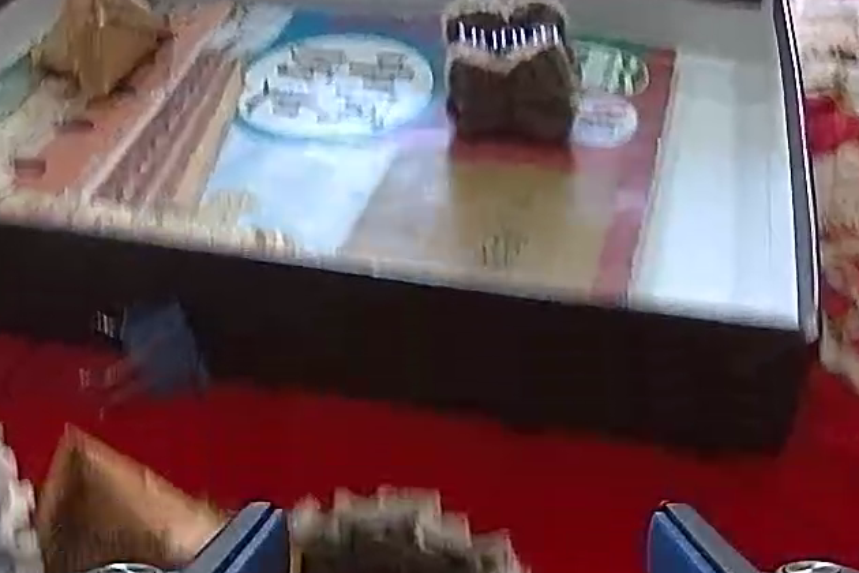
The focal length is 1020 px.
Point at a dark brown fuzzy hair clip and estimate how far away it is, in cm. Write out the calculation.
Location: (510, 81)
Edge pixels: (446, 70), (578, 70)
Span in pixels = 578 - 446 = 132 px
Actual span ~ 4.3 cm
Depth = focal length * actual span / span in pixels = 1020 * 4.3 / 132 = 33.2 cm
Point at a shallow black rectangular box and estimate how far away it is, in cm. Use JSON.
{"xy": [344, 319], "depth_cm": 23.3}
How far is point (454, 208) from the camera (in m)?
0.304
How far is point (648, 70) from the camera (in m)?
0.369
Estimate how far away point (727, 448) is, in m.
0.232
